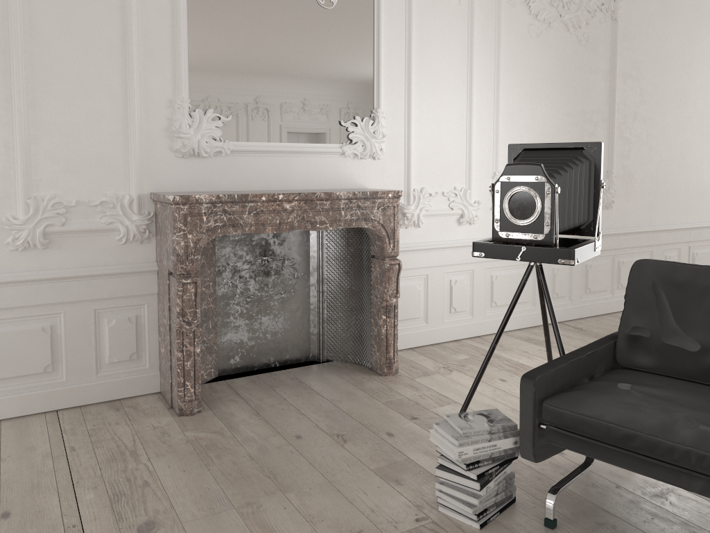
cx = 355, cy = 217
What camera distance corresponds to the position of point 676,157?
6260 millimetres

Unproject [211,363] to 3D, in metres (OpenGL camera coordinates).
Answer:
(-0.95, -0.96, -4.05)

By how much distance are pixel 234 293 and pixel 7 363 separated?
1368mm

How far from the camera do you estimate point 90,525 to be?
7.83ft

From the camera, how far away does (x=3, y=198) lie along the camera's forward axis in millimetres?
3326

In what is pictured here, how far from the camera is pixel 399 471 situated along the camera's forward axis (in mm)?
2811

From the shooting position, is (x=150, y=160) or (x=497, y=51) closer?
(x=150, y=160)

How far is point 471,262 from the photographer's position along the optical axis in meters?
4.98

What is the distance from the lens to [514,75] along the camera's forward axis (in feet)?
16.7

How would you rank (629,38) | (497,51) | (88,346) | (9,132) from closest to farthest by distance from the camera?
(9,132) < (88,346) < (497,51) < (629,38)

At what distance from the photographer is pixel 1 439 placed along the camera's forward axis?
3142 millimetres

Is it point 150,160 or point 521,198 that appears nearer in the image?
point 521,198

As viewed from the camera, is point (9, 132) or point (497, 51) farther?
point (497, 51)

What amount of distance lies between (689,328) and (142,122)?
10.1 feet

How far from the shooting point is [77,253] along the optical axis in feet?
11.6

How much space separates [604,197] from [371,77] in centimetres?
267

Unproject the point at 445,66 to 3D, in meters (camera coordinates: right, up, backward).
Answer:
(0.70, 1.16, -4.74)

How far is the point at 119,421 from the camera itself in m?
3.37

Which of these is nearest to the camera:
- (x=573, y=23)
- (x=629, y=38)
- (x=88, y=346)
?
(x=88, y=346)

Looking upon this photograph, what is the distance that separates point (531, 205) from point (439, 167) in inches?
73.6

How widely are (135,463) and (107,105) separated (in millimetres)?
1967

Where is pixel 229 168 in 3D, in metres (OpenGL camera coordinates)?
(-0.81, 0.32, -3.94)

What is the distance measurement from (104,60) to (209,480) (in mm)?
2360
